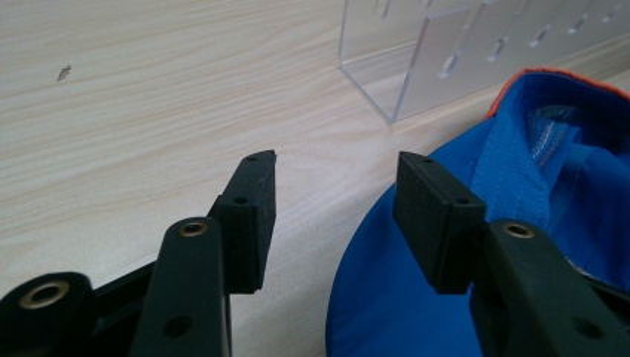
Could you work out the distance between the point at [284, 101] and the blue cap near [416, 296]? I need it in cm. It's about 14.0 centimeters.
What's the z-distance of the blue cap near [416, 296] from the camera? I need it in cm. 10.7 centimeters.
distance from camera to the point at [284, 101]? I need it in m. Roughly 0.203 meters.
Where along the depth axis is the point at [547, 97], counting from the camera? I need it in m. It's roughly 0.163 meters from the lens.
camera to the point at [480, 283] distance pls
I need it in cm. Roughly 7.3 centimeters.
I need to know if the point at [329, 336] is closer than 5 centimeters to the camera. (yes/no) No.
